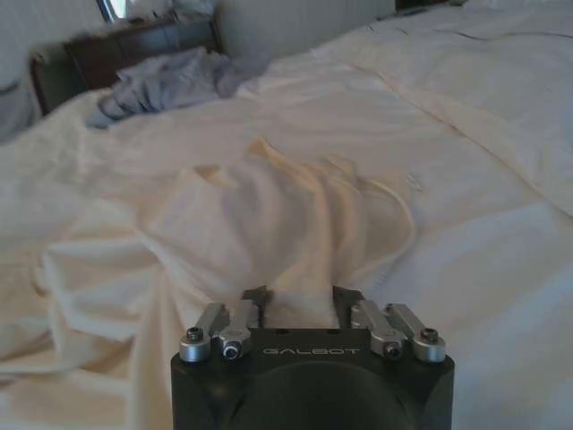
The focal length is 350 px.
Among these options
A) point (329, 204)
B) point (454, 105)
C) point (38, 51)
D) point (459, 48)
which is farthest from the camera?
point (38, 51)

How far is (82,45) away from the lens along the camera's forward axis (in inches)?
103.81

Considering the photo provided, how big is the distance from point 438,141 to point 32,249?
478 mm

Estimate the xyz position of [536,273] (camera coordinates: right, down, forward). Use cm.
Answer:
(17.2, 3.8, 23.4)

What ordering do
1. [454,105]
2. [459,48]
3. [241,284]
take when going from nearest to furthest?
[241,284] → [454,105] → [459,48]

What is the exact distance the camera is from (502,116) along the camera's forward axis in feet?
1.256

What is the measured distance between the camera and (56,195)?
0.544 metres

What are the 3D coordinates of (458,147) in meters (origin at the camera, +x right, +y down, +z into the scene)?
(0.205, -0.081, 0.405)

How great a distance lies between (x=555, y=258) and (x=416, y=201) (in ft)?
0.393

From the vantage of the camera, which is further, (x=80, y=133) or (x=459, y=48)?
(x=80, y=133)

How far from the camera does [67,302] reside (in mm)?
262

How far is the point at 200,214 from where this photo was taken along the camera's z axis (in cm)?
26.1

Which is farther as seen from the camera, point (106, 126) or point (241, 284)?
point (106, 126)

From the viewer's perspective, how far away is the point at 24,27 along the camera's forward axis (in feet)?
9.680

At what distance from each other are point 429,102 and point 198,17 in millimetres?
2600

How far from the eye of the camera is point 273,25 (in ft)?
10.233

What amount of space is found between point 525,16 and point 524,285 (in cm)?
66.9

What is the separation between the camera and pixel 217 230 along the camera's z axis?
0.819ft

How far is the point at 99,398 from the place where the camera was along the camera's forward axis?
8.73 inches

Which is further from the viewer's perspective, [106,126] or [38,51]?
[38,51]

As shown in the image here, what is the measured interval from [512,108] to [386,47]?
0.496 meters

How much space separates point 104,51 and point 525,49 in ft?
9.727

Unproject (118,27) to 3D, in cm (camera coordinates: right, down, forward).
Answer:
(-124.7, -144.6, 264.9)
